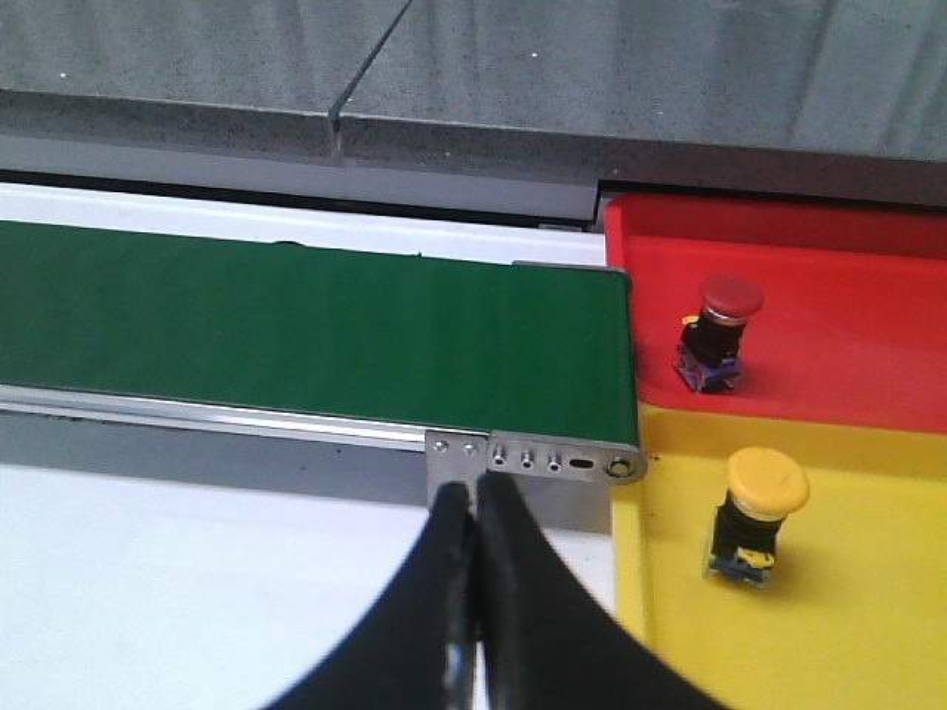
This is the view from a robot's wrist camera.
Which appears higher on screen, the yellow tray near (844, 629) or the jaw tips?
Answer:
the jaw tips
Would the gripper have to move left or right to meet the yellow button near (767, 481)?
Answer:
right
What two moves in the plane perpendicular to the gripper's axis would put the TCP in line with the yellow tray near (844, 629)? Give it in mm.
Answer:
right by 183 and down by 194
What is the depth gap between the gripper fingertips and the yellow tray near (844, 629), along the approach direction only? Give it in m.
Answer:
0.196
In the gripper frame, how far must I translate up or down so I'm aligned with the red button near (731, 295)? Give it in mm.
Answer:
down by 61
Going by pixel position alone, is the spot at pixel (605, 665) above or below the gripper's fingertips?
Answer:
below
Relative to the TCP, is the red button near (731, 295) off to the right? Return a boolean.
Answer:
true
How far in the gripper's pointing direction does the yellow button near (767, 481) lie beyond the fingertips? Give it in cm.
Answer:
20.1
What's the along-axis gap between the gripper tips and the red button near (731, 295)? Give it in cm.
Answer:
33.1
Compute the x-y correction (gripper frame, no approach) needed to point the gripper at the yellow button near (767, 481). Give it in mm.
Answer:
right by 135 and down by 112
